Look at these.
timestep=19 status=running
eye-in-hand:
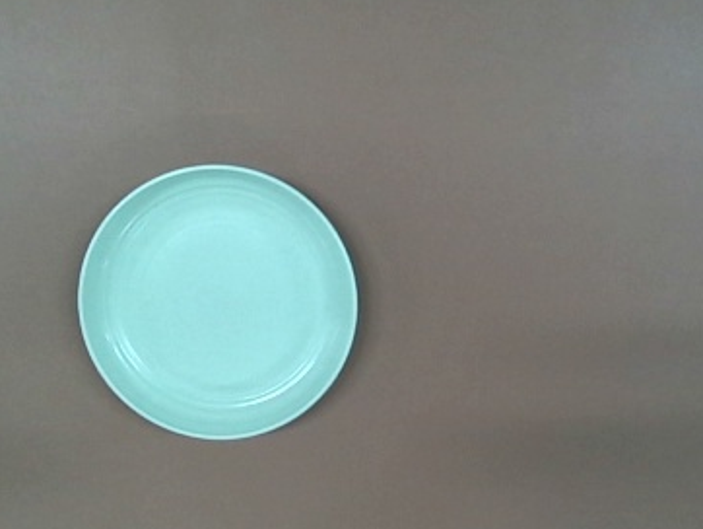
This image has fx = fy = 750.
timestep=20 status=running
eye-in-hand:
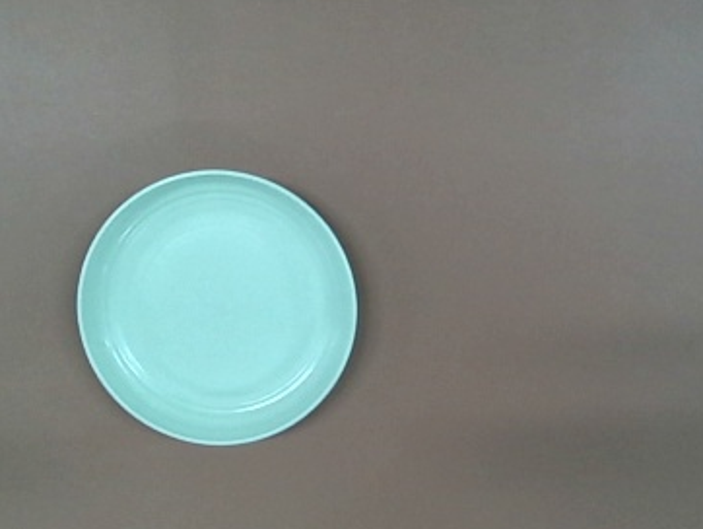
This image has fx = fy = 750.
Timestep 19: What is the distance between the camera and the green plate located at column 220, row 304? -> 554 millimetres
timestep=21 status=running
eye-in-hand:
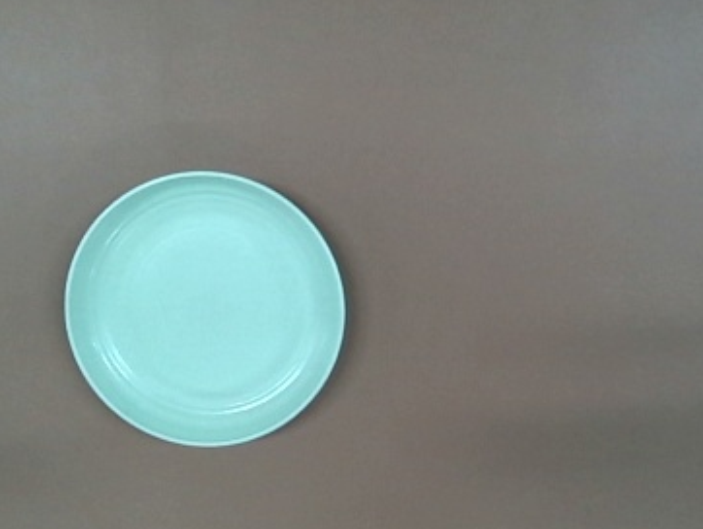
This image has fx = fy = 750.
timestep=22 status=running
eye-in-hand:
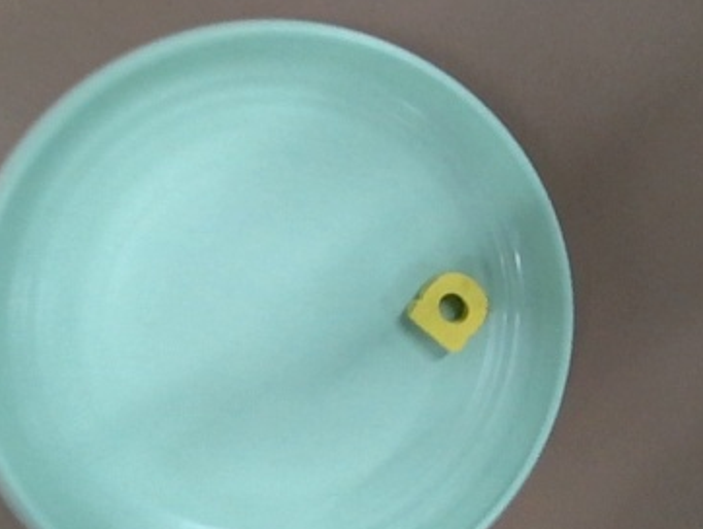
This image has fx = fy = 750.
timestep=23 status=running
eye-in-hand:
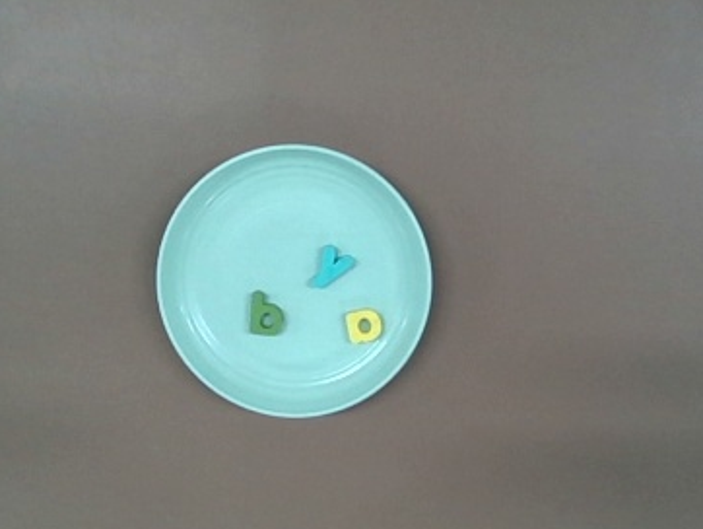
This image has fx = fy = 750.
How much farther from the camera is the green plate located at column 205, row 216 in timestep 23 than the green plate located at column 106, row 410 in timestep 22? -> 296 millimetres
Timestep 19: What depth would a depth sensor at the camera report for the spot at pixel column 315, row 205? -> 551 millimetres
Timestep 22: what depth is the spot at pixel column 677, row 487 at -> 305 millimetres
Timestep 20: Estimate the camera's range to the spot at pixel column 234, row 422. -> 555 millimetres
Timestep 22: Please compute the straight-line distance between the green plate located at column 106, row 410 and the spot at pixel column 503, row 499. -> 142 millimetres
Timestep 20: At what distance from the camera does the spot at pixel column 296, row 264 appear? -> 548 millimetres
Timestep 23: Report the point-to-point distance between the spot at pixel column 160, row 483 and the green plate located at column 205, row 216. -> 218 millimetres
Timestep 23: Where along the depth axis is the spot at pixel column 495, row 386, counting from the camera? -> 572 millimetres
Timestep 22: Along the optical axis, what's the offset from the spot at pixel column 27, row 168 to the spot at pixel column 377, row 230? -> 42 millimetres
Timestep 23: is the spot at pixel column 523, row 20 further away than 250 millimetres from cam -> yep
